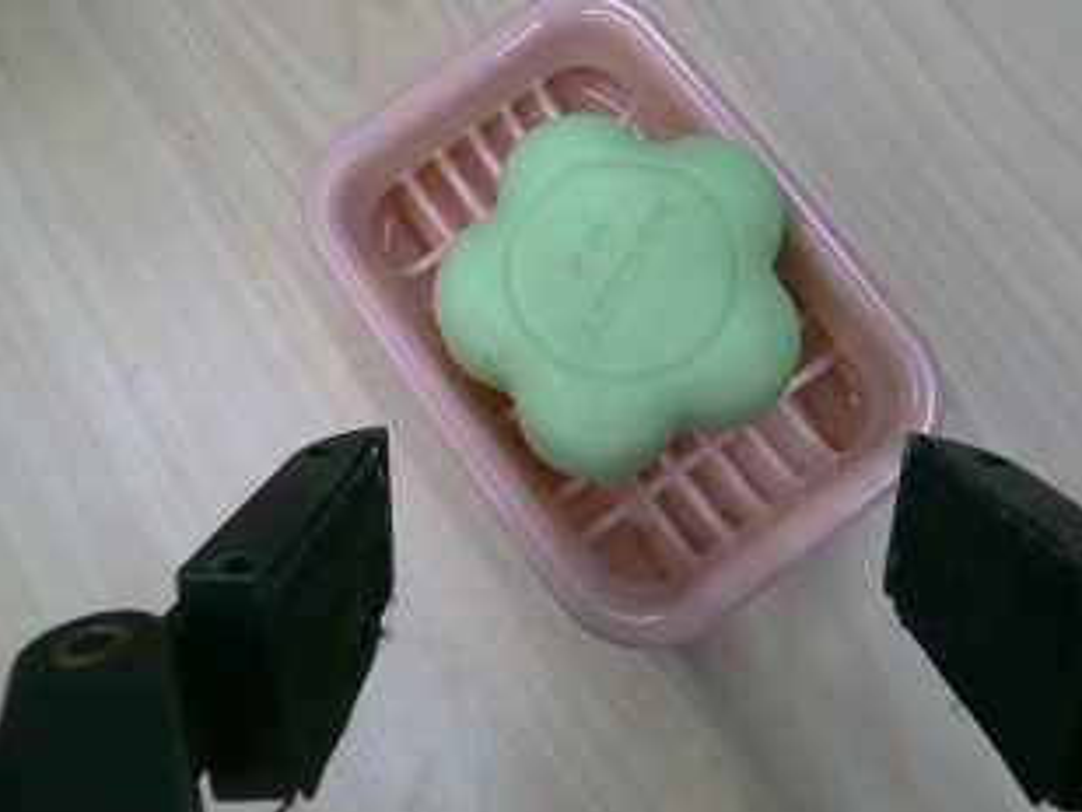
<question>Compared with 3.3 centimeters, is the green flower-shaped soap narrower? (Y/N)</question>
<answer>N</answer>
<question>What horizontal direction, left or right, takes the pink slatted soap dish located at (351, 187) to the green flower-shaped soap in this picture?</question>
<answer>right</answer>
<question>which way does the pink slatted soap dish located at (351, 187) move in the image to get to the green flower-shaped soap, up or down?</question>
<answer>down</answer>
